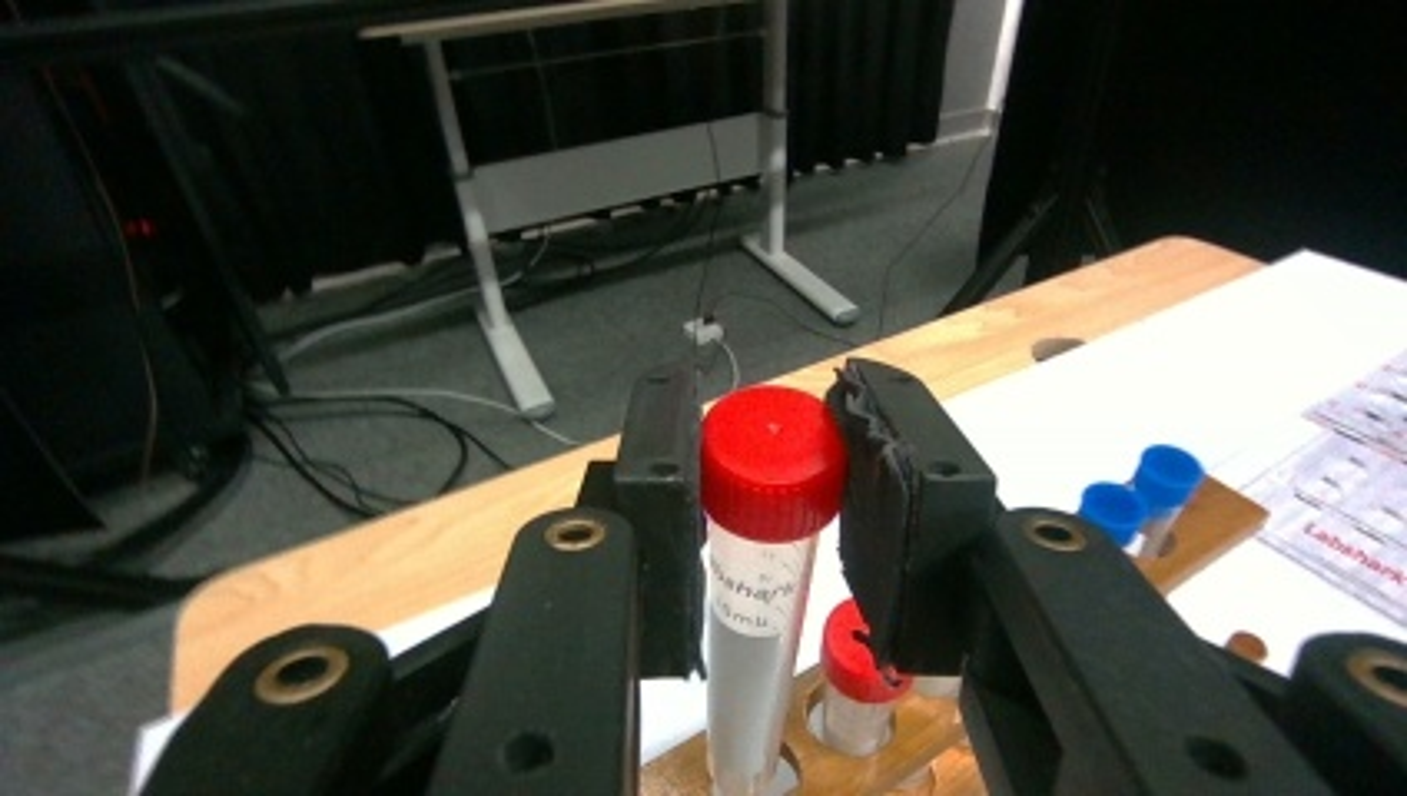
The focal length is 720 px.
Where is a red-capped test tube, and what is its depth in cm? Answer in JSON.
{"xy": [861, 691], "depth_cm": 15.3}
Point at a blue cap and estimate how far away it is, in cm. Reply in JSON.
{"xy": [1110, 505], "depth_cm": 19.6}
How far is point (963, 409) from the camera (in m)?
0.429
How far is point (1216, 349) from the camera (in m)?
0.465
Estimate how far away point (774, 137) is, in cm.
172.1
